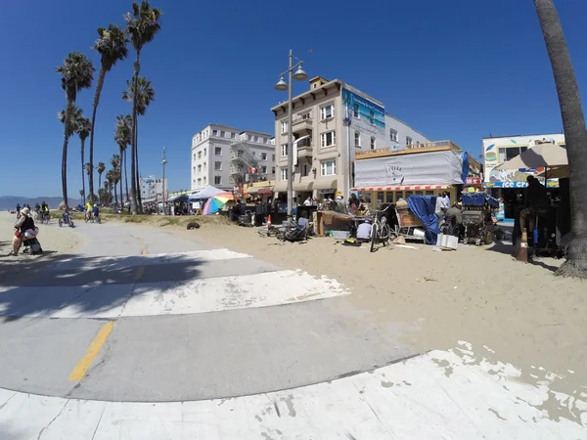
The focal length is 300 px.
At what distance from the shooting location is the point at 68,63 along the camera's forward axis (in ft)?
113

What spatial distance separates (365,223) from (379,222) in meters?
0.45

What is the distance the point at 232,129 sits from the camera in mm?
60156

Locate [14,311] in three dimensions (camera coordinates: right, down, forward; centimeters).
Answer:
(-427, 140, 463)

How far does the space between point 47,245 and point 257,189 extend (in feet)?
98.8

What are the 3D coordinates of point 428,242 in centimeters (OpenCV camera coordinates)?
(462, 79, 1040)

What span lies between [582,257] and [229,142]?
195ft

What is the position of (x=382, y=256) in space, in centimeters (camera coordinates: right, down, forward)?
(242, 100, 827)

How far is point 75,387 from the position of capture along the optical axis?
9.14ft

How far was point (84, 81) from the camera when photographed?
117ft

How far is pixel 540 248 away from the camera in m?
7.11

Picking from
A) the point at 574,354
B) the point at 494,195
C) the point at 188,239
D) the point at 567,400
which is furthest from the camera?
the point at 494,195

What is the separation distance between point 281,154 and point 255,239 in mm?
26683

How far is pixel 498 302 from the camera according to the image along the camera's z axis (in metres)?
4.55

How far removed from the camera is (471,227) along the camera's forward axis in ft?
33.6

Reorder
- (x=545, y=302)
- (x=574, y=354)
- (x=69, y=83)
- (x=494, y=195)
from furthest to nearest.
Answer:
(x=69, y=83) → (x=494, y=195) → (x=545, y=302) → (x=574, y=354)

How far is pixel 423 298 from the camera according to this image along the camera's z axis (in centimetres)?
503

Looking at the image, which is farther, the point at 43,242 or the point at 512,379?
the point at 43,242

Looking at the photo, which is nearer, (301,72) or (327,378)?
(327,378)

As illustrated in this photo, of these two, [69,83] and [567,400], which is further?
[69,83]

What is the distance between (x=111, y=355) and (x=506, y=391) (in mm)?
3969

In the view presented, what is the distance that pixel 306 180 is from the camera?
34.7 meters

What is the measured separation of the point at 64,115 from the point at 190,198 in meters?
26.7
